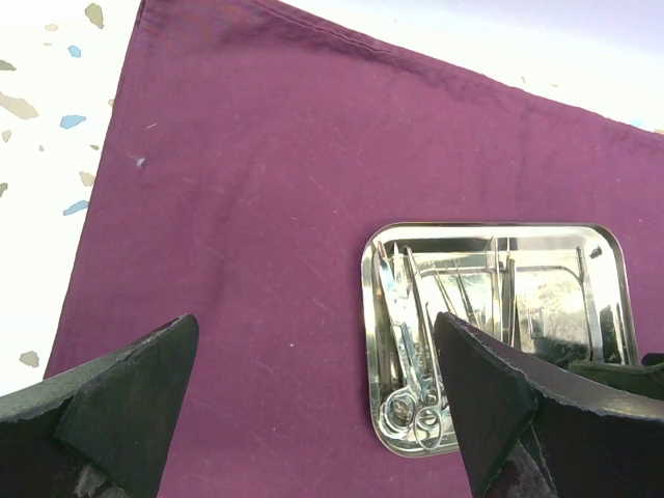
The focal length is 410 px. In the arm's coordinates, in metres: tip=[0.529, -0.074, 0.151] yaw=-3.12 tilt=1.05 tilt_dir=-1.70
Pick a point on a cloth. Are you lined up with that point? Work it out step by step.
Cloth: at (275, 134)
Where the gripper would land, going straight down: (273, 324)
Offset right in the picture ≈ -0.004 m
Offset up in the picture ≈ 0.134 m
Picture right, in the arm's axes = (cos(yaw), sin(yaw)) = (cos(-3.12), sin(-3.12)) = (-1.000, -0.022)
Picture up, in the arm's axes = (-sin(yaw), cos(yaw)) = (0.022, -1.000)
Move = offset right × picture right + offset up × picture up = -0.004 × (-1.000, -0.022) + 0.134 × (0.022, -1.000) = (0.007, -0.134) m
Target = tip + move = (0.529, -0.074) + (0.007, -0.134) = (0.536, -0.208) m
Distance to move = √(0.007² + (-0.134)²) = 0.134 m
Lined up (within 0.02 m)? 0.134 ≥ 0.02, so no
